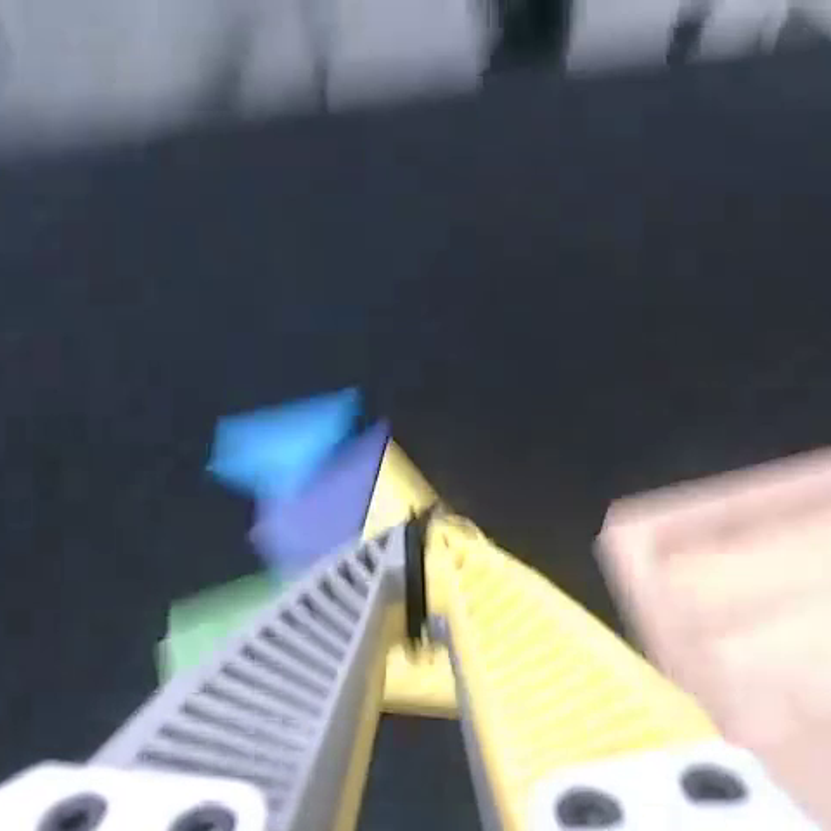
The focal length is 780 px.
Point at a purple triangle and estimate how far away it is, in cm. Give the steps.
Location: (296, 528)
Endpoints: (258, 552), (376, 473)
Span in the image = √((376 - 258)² + (552 - 473)²) = 142 px
True span ≈ 3.9 cm
Depth = focal length × true span / span in the image = 780 × 3.9 / 142 = 21.4 cm
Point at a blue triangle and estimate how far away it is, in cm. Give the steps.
Location: (265, 454)
Endpoints: (208, 468), (343, 436)
Span in the image = √((343 - 208)² + (468 - 436)²) = 139 px
True span ≈ 4.4 cm
Depth = focal length × true span / span in the image = 780 × 4.4 / 139 = 24.7 cm
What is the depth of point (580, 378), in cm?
25.5
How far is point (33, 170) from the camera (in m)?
0.37
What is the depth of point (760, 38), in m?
0.40
